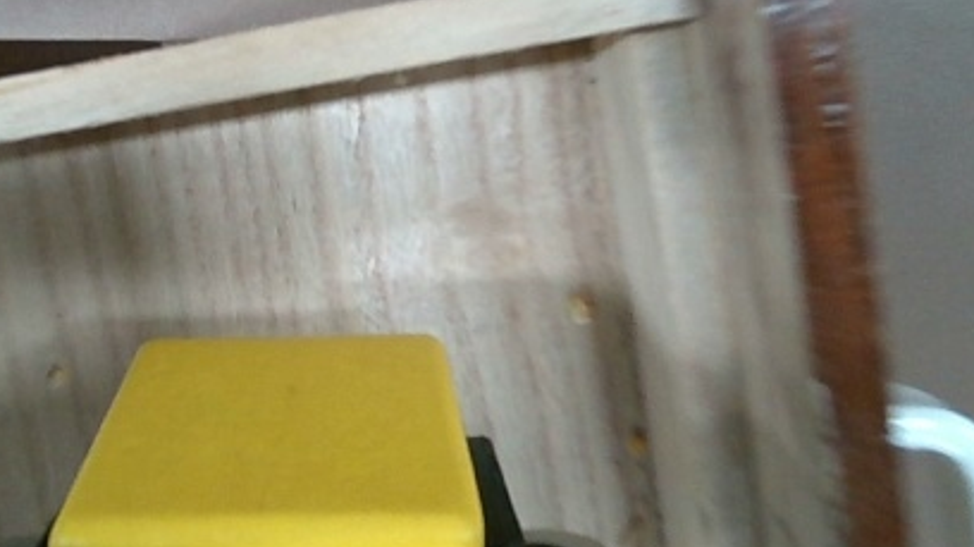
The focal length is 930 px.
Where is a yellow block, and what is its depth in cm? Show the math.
Location: (268, 536)
Opposite edges: (56, 525), (481, 525)
Apparent size = 481 − 56 = 425 px
Physical size ≈ 5.1 cm
Distance from the camera = focal length × physical size / apparent size = 930 × 5.1 / 425 = 11.2 cm
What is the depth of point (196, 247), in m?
0.176
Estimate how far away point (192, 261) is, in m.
0.177
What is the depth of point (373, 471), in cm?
12.0
